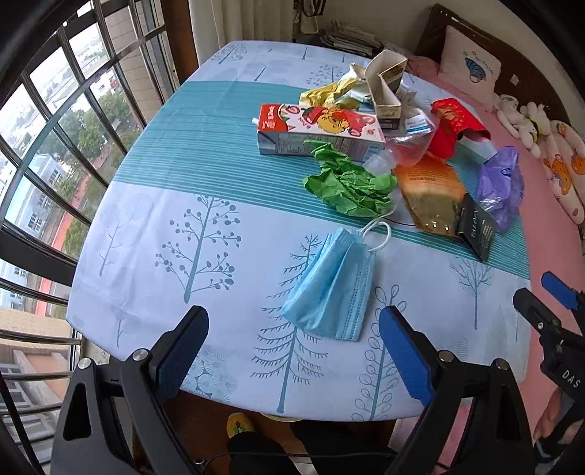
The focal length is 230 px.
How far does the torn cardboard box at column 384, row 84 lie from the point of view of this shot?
About 7.2 in.
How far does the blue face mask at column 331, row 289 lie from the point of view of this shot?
About 6.7 in.
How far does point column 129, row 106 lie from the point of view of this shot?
About 17.1 in.
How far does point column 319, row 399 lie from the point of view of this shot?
About 6.3 in.
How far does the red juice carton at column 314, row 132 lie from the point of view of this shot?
About 8.1 in.
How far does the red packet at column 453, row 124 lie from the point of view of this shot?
About 8.5 in.
